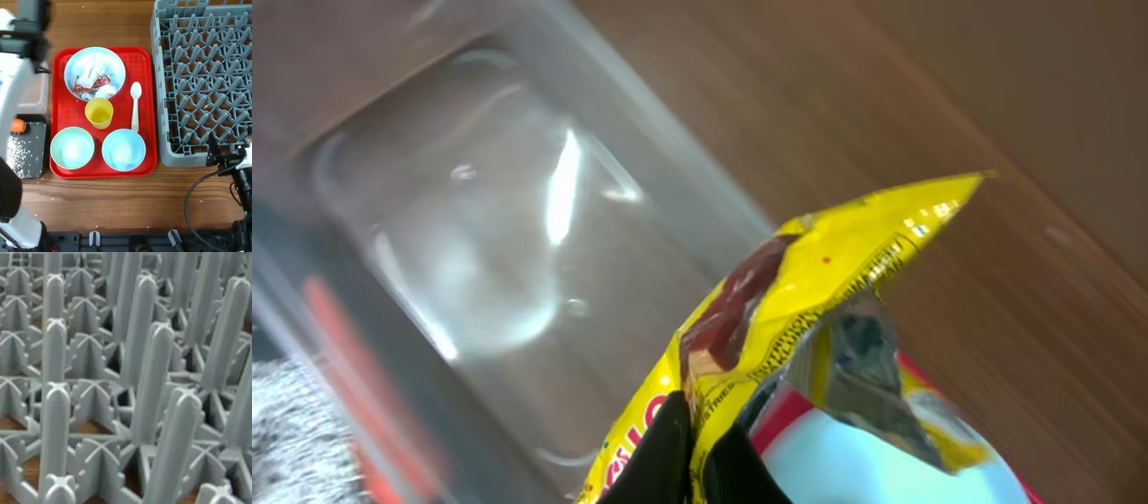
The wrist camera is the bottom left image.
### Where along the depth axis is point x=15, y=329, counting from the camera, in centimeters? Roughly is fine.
38 cm

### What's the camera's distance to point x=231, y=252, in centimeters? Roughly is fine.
48 cm

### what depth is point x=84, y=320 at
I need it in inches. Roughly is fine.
15 in

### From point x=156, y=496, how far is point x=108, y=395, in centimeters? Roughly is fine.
7 cm

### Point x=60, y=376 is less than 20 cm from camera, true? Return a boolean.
False

